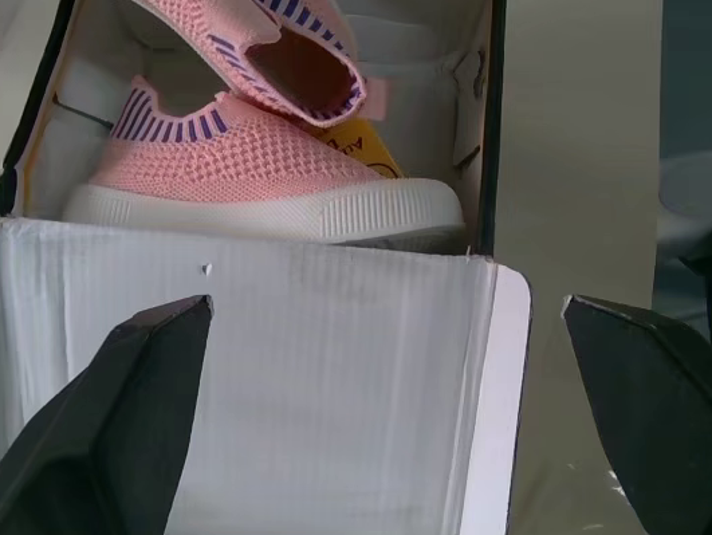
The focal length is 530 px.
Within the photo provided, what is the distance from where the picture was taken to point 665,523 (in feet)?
0.238

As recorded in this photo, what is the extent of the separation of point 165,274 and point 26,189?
58mm

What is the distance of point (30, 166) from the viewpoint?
18.1 cm

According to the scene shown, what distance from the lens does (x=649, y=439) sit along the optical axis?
7.6 centimetres

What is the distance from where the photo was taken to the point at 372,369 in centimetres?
18.0

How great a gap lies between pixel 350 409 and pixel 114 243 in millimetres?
98

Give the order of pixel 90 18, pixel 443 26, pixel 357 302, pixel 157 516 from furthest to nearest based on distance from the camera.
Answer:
pixel 443 26 → pixel 90 18 → pixel 357 302 → pixel 157 516

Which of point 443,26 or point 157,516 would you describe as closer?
point 157,516

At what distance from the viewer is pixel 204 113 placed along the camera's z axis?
0.197 metres

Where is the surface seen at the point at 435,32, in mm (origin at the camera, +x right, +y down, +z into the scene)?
(39, -116, 263)

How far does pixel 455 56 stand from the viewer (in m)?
0.266

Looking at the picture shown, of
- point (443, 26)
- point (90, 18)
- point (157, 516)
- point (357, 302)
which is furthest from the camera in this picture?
point (443, 26)

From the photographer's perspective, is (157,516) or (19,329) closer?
(157,516)

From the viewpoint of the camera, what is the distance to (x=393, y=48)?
27.1 centimetres

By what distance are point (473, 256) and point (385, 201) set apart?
0.039 meters

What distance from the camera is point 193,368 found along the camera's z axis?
0.093m

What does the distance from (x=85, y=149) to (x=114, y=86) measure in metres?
0.037

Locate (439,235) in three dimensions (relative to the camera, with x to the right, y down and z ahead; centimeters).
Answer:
(3.0, -1.2, 19.4)

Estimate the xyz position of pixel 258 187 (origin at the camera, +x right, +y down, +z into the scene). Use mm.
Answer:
(-35, -29, 191)

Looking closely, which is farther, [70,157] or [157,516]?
[70,157]

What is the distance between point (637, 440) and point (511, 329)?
9.4 centimetres

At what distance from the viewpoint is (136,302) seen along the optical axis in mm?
178

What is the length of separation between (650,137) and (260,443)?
0.794 ft
